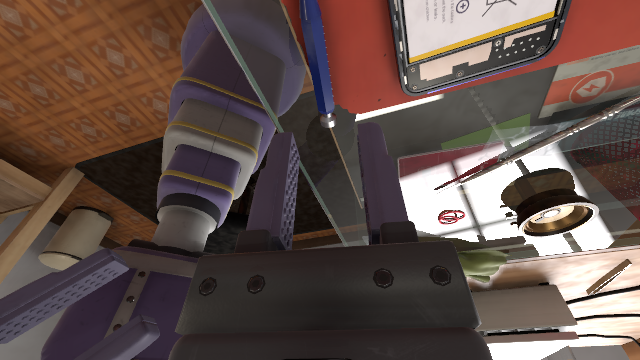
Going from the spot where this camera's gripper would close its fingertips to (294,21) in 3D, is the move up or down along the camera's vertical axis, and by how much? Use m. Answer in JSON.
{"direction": "up", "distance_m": 0.059}

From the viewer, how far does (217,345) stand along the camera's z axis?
0.194 feet

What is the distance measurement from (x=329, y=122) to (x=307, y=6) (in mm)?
63

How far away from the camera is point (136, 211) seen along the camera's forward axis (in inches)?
75.51

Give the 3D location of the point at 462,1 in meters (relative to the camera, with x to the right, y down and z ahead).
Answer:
(0.063, -0.078, 0.118)

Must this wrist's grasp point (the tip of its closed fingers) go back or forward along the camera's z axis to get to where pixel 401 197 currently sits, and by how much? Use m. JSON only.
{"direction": "back", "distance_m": 0.039}

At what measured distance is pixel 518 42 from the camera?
13.2 centimetres

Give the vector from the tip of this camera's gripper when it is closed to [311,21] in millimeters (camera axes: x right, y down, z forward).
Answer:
(-7, -53, -7)

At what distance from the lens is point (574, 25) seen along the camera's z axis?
13.2 cm

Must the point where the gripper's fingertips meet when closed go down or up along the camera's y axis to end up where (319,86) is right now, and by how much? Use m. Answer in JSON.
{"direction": "up", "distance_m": 0.032}

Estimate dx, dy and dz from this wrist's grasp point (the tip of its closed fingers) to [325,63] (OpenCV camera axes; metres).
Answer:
(0.000, -0.041, 0.009)

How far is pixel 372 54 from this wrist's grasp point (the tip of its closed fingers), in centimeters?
5.6

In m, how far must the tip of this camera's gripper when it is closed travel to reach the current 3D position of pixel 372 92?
0.053

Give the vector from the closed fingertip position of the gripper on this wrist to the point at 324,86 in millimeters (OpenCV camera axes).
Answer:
(-1, -32, 18)

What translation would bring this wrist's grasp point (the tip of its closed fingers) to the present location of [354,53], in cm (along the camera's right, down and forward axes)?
(1.5, -4.8, 1.3)

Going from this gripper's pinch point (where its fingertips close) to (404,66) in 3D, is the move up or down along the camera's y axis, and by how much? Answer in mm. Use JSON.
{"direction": "up", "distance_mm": 41}

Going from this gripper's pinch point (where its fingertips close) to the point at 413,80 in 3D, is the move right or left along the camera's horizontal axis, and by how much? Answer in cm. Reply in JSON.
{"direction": "right", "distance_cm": 4.8}

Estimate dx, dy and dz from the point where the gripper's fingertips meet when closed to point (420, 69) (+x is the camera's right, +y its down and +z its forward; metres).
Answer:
(0.050, -0.040, 0.013)
